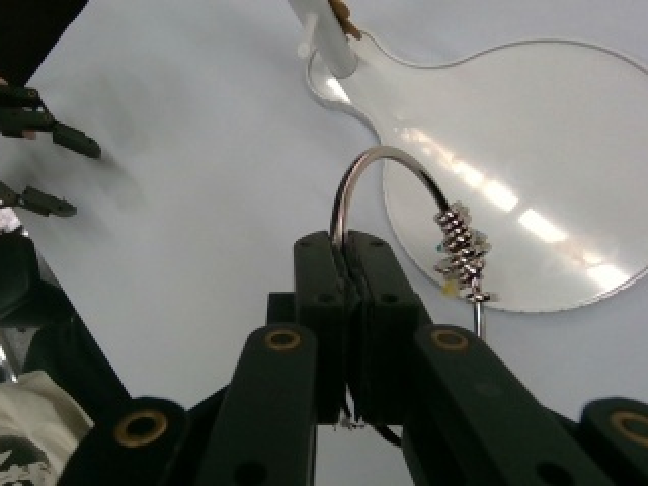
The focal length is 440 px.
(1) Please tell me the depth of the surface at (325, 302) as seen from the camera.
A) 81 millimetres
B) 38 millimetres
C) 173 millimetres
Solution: A) 81 millimetres
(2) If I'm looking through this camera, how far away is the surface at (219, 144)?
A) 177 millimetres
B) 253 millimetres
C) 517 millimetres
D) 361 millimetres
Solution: D) 361 millimetres
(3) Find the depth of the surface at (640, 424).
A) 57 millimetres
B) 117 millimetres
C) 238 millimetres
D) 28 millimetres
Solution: A) 57 millimetres
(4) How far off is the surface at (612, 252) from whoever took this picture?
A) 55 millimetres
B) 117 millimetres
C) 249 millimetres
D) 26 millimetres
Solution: C) 249 millimetres
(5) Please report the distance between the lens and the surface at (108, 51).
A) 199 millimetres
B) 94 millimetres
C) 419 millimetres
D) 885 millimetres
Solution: C) 419 millimetres
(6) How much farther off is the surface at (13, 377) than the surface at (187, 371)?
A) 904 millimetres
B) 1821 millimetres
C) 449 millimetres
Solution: A) 904 millimetres
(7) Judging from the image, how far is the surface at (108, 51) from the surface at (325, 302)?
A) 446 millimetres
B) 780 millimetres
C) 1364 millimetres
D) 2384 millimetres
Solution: A) 446 millimetres
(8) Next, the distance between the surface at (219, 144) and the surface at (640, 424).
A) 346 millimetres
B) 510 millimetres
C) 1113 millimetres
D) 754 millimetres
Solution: A) 346 millimetres
